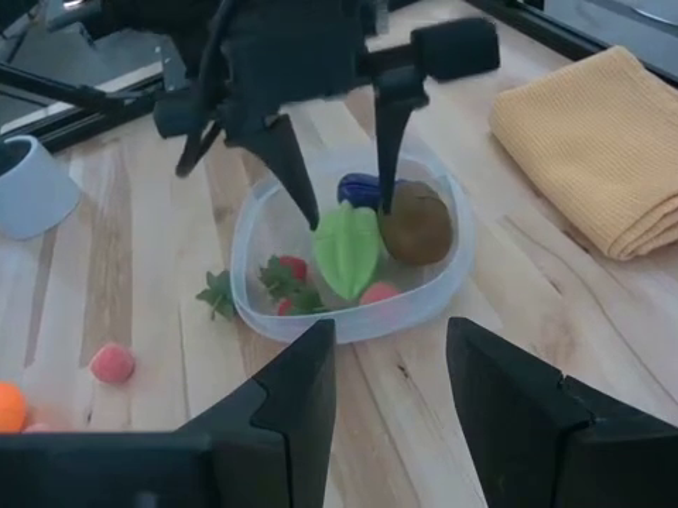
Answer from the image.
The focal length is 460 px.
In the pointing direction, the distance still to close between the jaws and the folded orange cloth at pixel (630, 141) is 25.5 cm.
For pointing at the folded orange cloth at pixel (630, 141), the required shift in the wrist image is up.
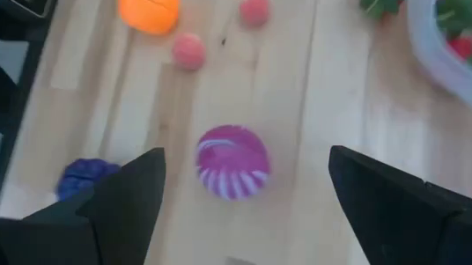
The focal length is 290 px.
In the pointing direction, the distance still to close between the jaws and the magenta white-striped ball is 7.0 cm.
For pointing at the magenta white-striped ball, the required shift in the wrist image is down.
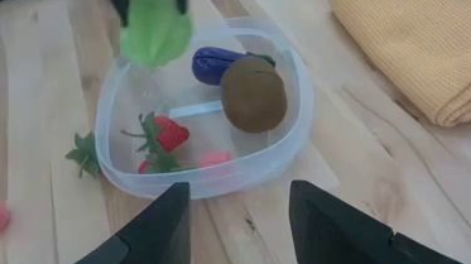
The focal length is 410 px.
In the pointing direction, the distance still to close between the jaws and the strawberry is 22.4 cm.
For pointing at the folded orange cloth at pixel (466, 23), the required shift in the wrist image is up.
